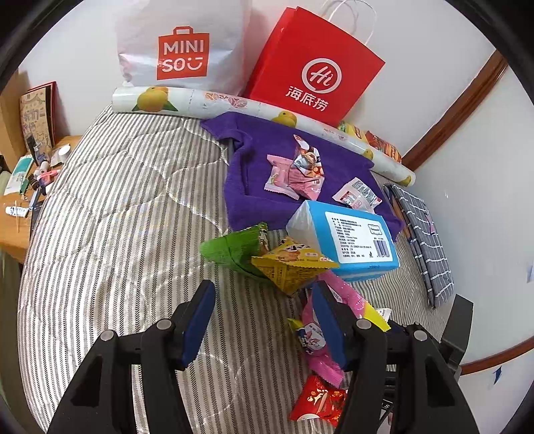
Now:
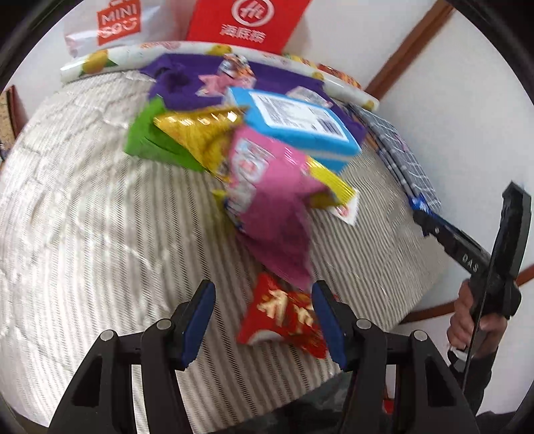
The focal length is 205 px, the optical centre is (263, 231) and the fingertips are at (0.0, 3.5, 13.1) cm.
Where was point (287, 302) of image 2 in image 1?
[327, 396]
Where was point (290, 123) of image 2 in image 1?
[355, 254]
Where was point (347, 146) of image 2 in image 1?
[391, 266]
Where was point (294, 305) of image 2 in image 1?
[330, 398]
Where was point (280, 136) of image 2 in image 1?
[346, 270]
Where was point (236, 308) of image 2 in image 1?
[290, 394]
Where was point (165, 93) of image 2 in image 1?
[242, 192]
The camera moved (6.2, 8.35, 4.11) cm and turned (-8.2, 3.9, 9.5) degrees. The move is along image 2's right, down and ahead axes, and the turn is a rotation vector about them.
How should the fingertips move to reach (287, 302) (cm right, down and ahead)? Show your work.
In image 1: (327, 396)
Lens distortion: too large to triangulate
Estimated depth ≈ 13.6 cm
Right of the camera ≈ 1.7 cm
Down from the camera ≈ 4.9 cm
Offset = (right, down, depth) - fingertips = (1.7, 4.9, 13.6) - (0.0, 3.5, 13.1) = (1.7, 1.4, 0.5) cm
Between the fingers? maybe
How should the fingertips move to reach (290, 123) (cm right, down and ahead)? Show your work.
In image 1: (355, 254)
Lens distortion: too large to triangulate
Estimated depth ≈ 17.8 cm
Right of the camera ≈ 2.7 cm
Down from the camera ≈ -10.6 cm
Offset = (right, down, depth) - fingertips = (2.7, -10.6, 17.8) - (0.0, 3.5, 13.1) = (2.7, -14.1, 4.7) cm
Between the fingers? no
